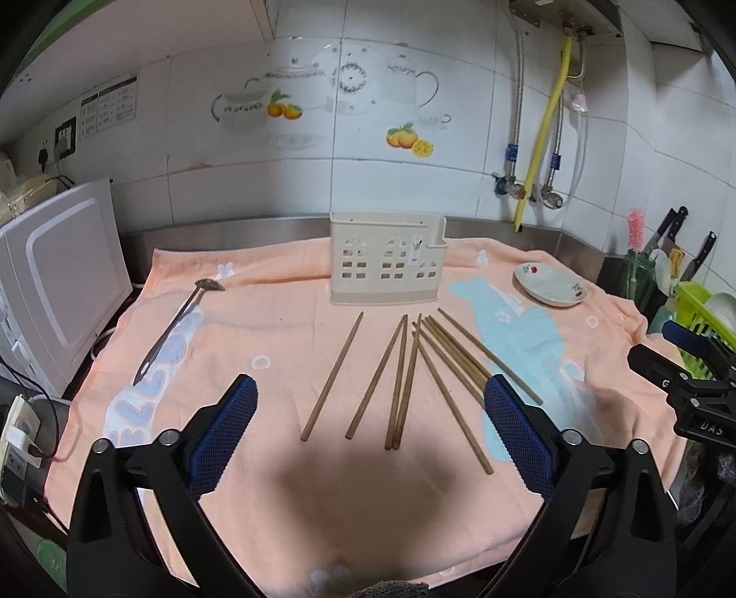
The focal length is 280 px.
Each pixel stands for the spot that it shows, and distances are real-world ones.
A straight line from point column 561, row 308 to point column 359, row 170 would be 50.2 centimetres long.
The distance from the camera to point column 560, row 250 is 67.5 centimetres.
Comparing point column 392, row 426 and point column 359, row 170, the more distant object is point column 359, row 170.
The camera is separated from point column 447, row 424 by 28.1 centimetres.
The actual distance between point column 560, row 250 and point column 319, row 271 is close to 66.4 centimetres.
The z-distance from the camera to point column 542, row 393 is 31.6 centimetres.
By my estimate, point column 319, row 271 is 52.7 centimetres from the camera.
